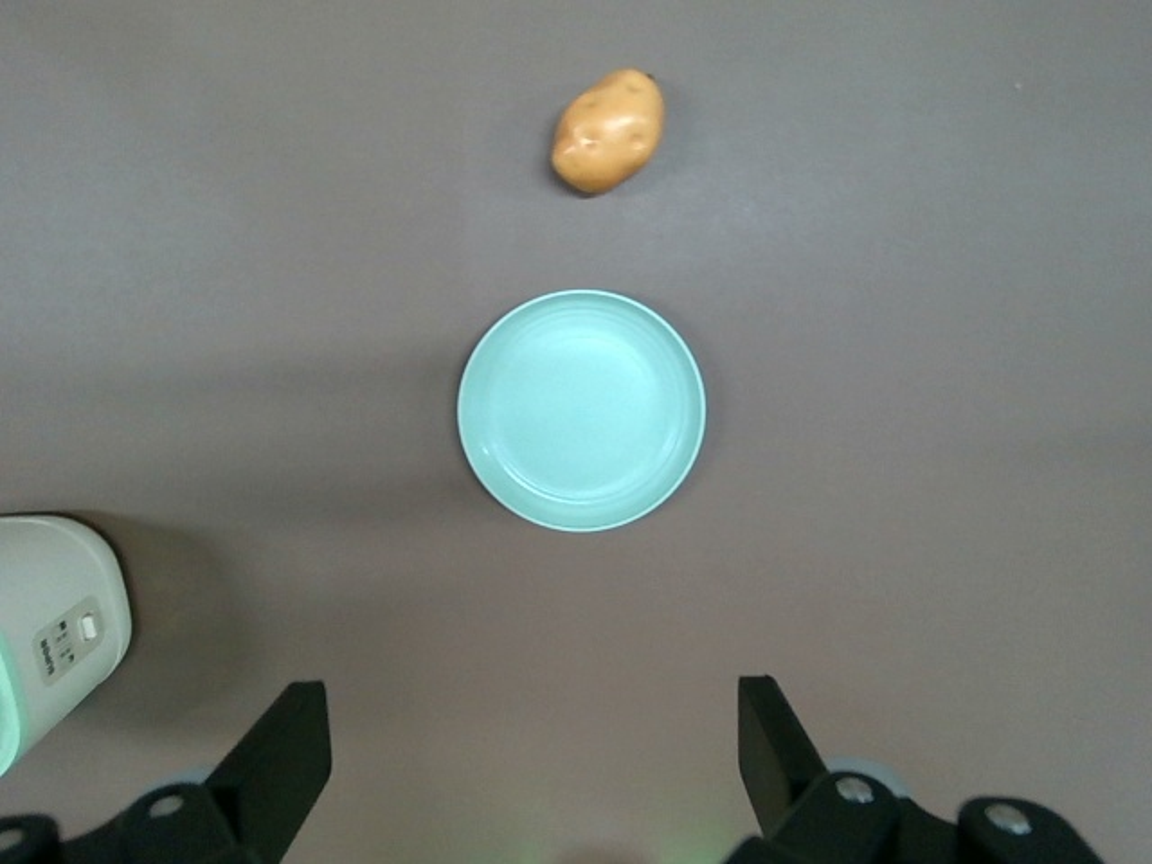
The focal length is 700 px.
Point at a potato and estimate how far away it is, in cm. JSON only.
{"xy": [609, 130], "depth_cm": 48.6}
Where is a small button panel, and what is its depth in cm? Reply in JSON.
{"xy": [69, 643], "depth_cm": 51.6}
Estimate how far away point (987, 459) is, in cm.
60.0
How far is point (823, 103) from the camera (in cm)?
53.3
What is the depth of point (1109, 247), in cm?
56.2
